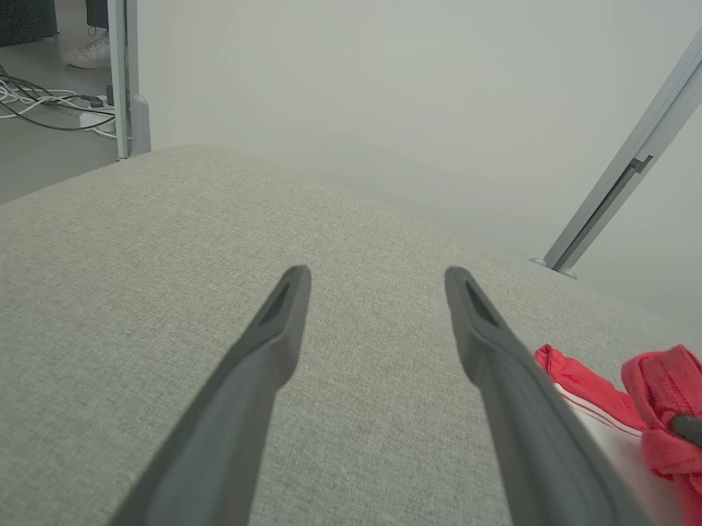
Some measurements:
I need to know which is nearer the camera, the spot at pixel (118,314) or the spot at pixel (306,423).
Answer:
spot at pixel (306,423)
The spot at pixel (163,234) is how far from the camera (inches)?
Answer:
12.3
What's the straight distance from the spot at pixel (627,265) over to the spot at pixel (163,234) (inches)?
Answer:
32.1
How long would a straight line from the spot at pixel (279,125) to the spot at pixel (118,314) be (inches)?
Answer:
24.9
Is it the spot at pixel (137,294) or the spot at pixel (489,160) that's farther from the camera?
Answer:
spot at pixel (489,160)
